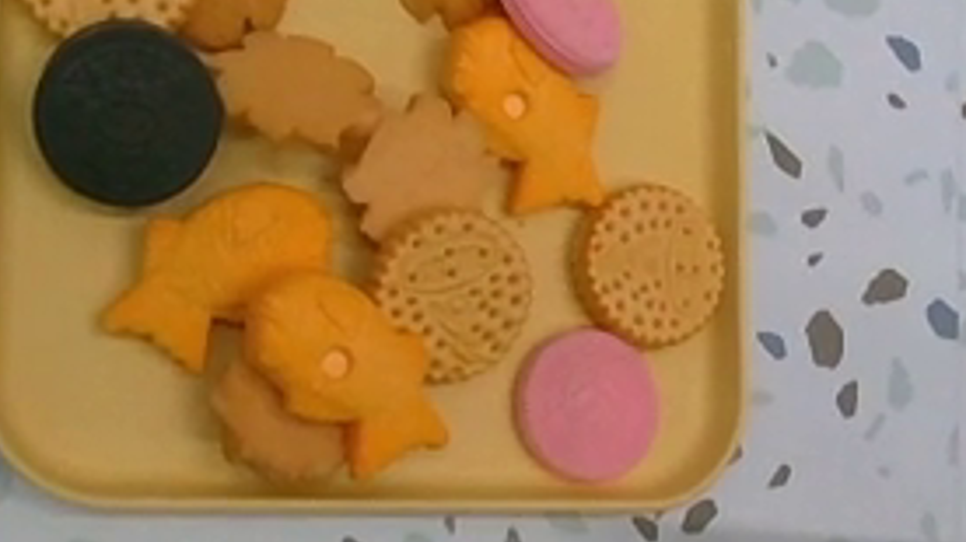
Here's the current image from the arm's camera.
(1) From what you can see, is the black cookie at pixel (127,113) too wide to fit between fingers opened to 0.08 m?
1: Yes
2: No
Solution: 2
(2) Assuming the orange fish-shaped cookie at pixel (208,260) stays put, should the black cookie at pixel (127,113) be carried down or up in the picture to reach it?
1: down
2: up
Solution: 1
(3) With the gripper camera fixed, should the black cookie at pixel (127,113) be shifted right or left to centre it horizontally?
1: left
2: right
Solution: 2
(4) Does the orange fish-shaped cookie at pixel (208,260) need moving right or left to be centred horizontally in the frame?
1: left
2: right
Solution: 2
